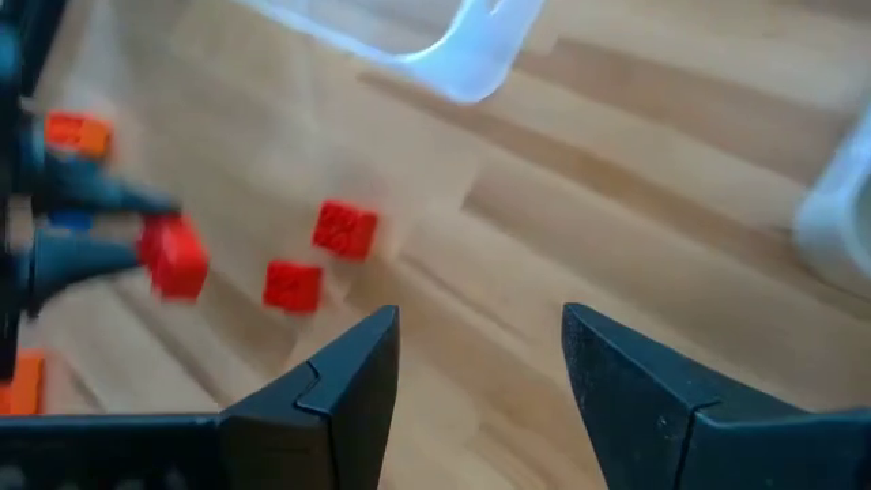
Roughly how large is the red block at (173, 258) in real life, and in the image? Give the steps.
True size ≈ 5.2 cm
Edge pixels: (173, 214), (173, 300)
Apparent size = 300 − 214 = 86 px
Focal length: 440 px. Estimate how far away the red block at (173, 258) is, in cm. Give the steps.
Depth = focal length × true size ÷ apparent size = 440 × 5.2 ÷ 86 = 26.6 cm
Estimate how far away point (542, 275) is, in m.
0.245
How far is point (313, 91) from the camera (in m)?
0.316
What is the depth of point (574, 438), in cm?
23.2
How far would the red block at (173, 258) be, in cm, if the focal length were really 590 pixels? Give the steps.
Depth = focal length × true size ÷ apparent size = 590 × 5.2 ÷ 86 = 35.7 cm
